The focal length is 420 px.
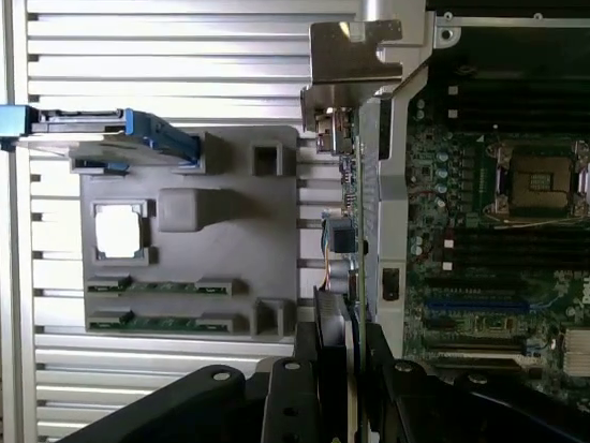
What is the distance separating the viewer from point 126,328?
40.6 cm

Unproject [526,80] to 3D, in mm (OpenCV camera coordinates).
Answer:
(208, -126, 371)

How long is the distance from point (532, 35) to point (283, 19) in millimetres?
235

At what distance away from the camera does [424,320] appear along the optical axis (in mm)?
396

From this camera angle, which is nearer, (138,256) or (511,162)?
(511,162)

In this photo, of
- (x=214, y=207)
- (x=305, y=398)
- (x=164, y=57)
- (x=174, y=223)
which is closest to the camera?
(x=305, y=398)

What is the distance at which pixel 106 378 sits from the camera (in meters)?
0.440

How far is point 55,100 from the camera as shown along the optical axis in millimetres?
431

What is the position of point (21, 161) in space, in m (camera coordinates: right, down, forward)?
(-0.278, -0.061, 0.434)

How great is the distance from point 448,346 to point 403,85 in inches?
10.28

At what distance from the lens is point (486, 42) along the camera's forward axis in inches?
10.63

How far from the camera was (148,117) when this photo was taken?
0.267 meters

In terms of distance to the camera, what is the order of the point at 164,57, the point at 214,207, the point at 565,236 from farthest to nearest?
the point at 164,57 > the point at 565,236 > the point at 214,207

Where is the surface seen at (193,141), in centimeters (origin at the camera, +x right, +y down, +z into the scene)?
(-8.8, -7.0, 36.8)

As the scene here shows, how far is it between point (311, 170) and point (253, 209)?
0.069m

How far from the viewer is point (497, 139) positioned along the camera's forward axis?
378 mm

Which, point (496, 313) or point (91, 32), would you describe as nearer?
point (496, 313)

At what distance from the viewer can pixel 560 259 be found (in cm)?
37.9

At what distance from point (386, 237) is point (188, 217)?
12.8cm

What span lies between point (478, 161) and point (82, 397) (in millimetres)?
465

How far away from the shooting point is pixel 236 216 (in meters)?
0.418

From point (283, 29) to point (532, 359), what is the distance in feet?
1.297

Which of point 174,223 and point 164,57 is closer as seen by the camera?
point 174,223
